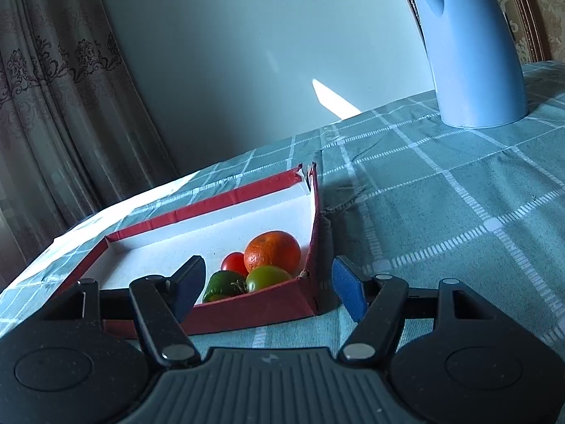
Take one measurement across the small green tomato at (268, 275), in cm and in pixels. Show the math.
Physical size ~ 2.6 cm
Endpoints: (245, 283), (283, 270)
Apparent size = sqrt((283 - 245)**2 + (283 - 270)**2) = 40 px
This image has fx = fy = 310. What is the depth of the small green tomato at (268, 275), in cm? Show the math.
Distance from the camera = focal length * physical size / apparent size = 310 * 2.6 / 40 = 20.1 cm
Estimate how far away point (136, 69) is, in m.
1.267
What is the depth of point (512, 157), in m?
0.233
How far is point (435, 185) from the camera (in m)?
0.256
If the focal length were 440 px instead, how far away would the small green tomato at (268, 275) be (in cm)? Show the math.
Distance from the camera = focal length * physical size / apparent size = 440 * 2.6 / 40 = 28.6 cm
